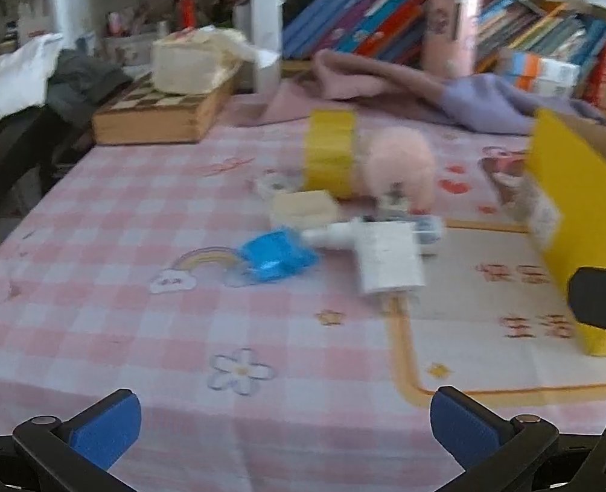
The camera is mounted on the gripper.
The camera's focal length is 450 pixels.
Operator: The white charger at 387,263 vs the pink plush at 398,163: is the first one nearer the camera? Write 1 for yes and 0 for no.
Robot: 1
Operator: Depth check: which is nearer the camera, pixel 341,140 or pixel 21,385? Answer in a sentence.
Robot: The nearer one is pixel 21,385.
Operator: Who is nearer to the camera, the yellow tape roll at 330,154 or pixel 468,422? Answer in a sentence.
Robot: Pixel 468,422 is closest.
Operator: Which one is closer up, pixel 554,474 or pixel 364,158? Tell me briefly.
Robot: Pixel 554,474, it seems.
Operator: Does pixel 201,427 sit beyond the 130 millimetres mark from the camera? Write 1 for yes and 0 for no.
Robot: 1
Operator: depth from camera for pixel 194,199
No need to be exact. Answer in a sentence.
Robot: That's 439 millimetres.
